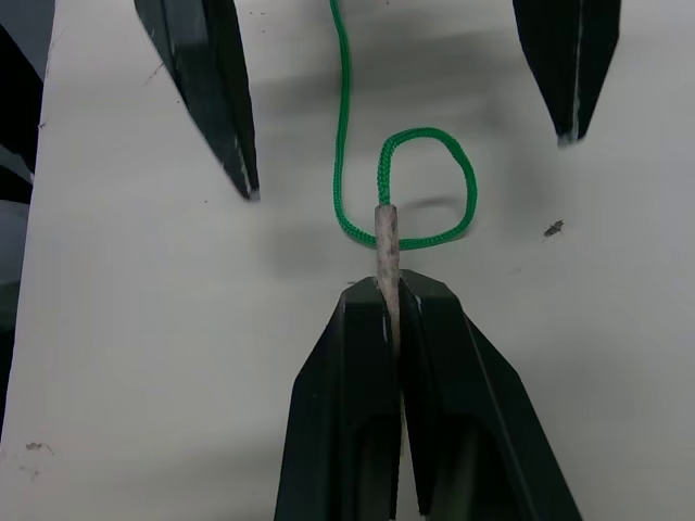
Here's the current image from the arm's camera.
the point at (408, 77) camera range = 16 centimetres
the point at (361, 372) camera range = 6 centimetres
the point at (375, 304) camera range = 8 centimetres
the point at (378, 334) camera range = 7 centimetres
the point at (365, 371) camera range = 6 centimetres
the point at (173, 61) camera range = 8 centimetres
